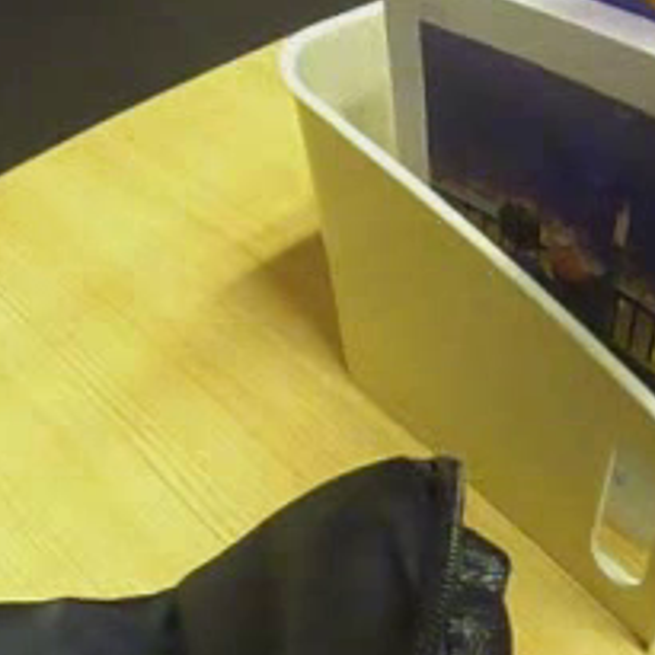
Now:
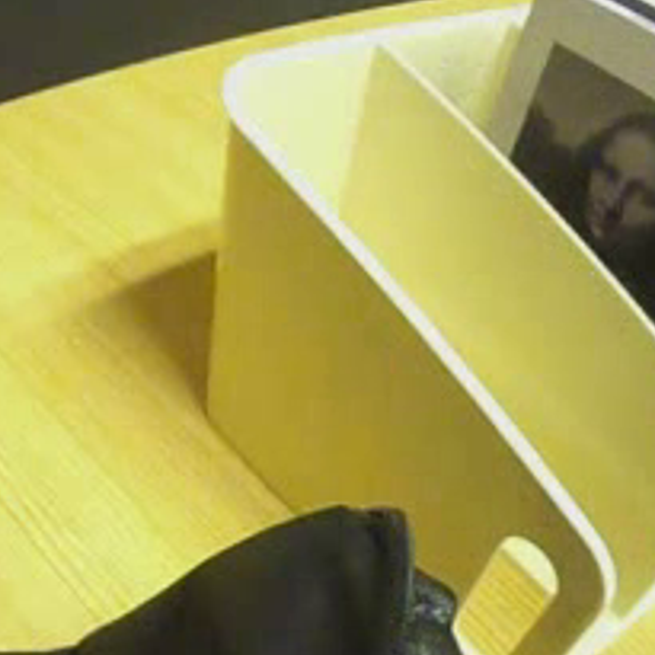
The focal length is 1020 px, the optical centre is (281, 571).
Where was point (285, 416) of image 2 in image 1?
[411, 363]
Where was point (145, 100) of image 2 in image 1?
[259, 87]
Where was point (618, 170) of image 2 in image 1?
out of view
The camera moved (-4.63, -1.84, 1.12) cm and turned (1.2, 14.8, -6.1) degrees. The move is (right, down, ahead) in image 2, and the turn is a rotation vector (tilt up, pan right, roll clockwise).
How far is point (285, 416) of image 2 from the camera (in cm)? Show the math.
In image 1: (411, 363)
Lens distortion: too large to triangulate
Estimated depth ≈ 41.4 cm
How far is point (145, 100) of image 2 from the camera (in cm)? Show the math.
In image 1: (259, 87)
Lens distortion: too large to triangulate
Estimated depth ≈ 61.0 cm
